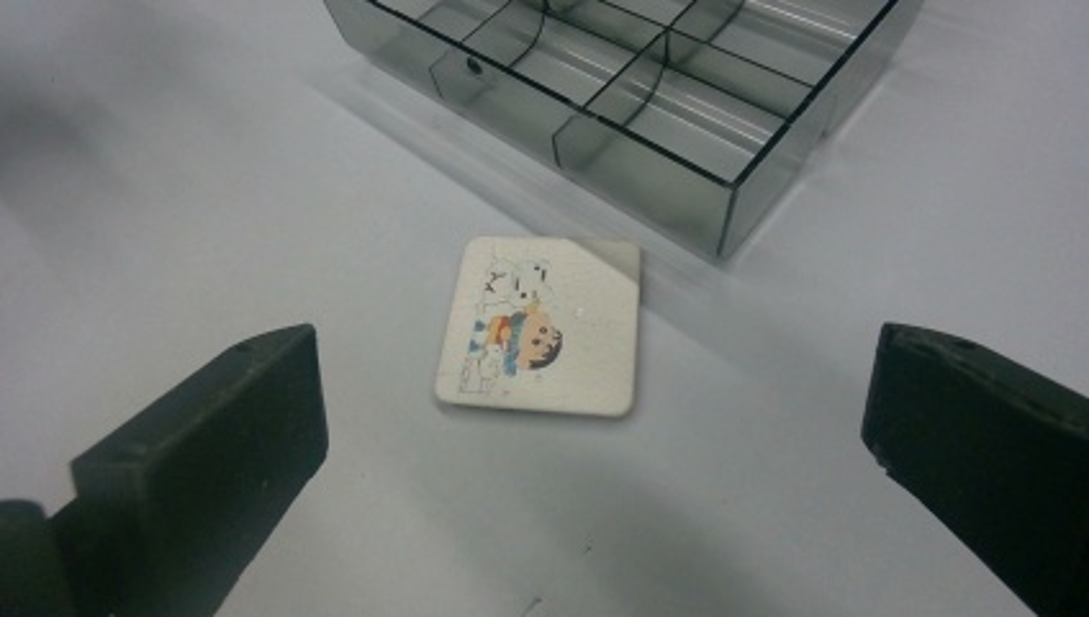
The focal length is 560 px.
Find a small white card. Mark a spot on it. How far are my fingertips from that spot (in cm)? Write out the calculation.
Where the fingertips would meet: at (587, 350), depth ~ 11.2 cm
Small white card: at (543, 330), depth ~ 16.6 cm
Ahead = object depth - fingertip depth = 16.6 - 11.2 = 5.4 cm
Right of the fingertips ~ -0.9 cm
Down from the fingertips ~ -0.2 cm
Distance = sqrt(ahead**2 + right**2 + down**2) = sqrt(5.4**2 + (-0.9)**2 + (-0.2)**2) = 5.5 cm
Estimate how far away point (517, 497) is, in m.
0.15
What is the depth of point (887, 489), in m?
0.14
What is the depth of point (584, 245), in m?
0.18
